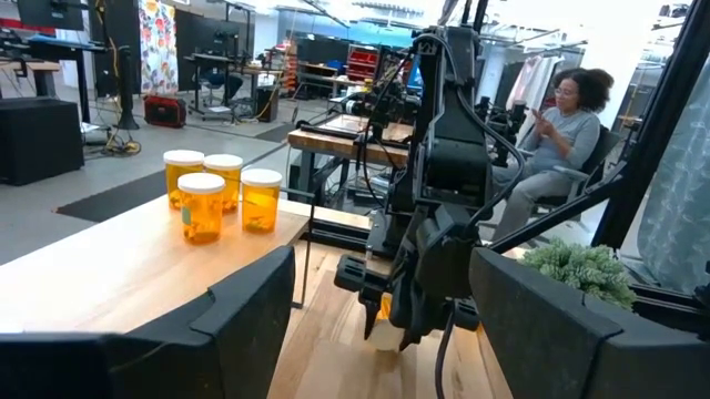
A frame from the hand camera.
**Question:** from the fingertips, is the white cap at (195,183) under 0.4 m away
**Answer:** Yes.

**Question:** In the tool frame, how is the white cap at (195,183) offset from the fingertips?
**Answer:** Left 0.173 m; down 0.049 m; forward 0.247 m.

